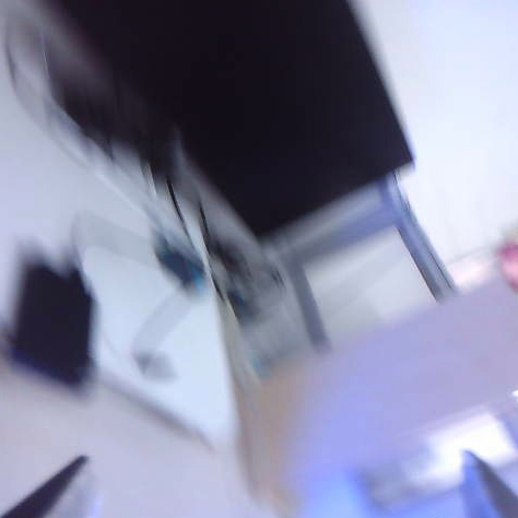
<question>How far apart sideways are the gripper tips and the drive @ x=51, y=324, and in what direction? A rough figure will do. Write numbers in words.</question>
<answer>Nine inches to the left.</answer>
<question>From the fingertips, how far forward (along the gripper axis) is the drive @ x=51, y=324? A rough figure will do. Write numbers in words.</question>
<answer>Eleven inches.</answer>
